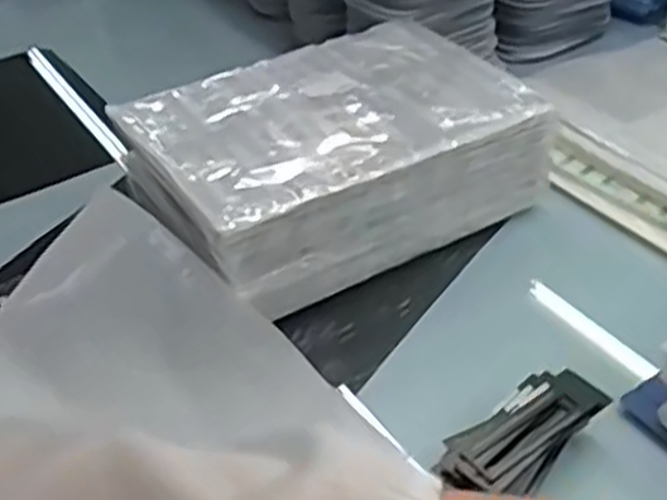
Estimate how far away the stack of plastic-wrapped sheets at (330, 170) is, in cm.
63.7
